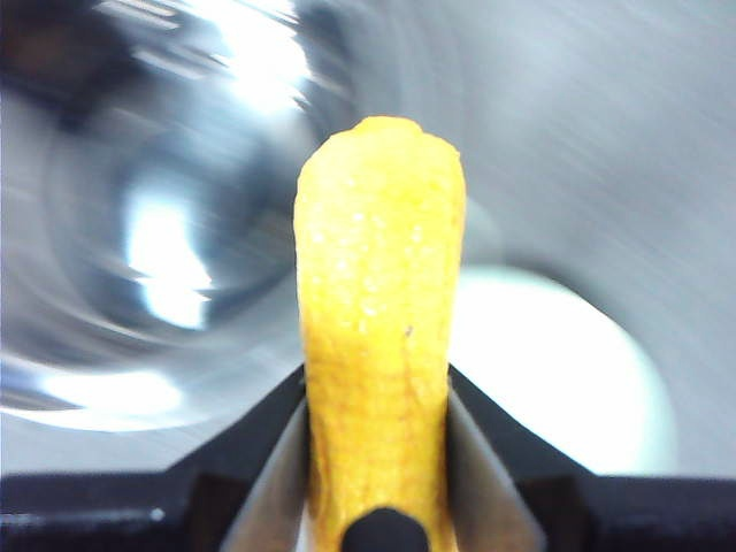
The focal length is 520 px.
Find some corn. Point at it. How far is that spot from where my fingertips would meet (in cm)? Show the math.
Where the fingertips would meet: at (376, 374), depth ≈ 13.4 cm
Corn: at (378, 332), depth ≈ 10.0 cm
Ahead = object depth - fingertip depth = 10.0 - 13.4 = -3.4 cm
Right of the fingertips ≈ 0.0 cm
Down from the fingertips ≈ -1.5 cm
Straight-line distance = √(ahead² + right² + down²) = √((-3.4)² + 0.0² + (-1.5)²) = 3.7 cm
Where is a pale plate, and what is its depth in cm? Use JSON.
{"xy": [574, 369], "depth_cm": 34.0}
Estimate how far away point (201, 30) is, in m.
0.280
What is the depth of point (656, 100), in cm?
35.6
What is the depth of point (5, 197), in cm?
27.4
